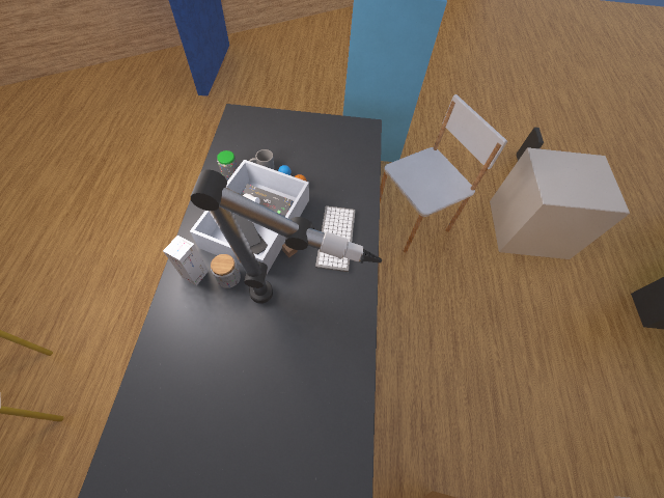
### Based on this photo, what's the distance between the keyboard at (338, 226) and the box at (186, 259)?
0.61 meters

### Based on this photo, what's the distance between the jar at (225, 271) and the spot at pixel (198, 243)?
0.22 meters

### Based on this photo, what's the distance between the spot at pixel (408, 162) and the spot at pixel (342, 361)?
1.47 meters

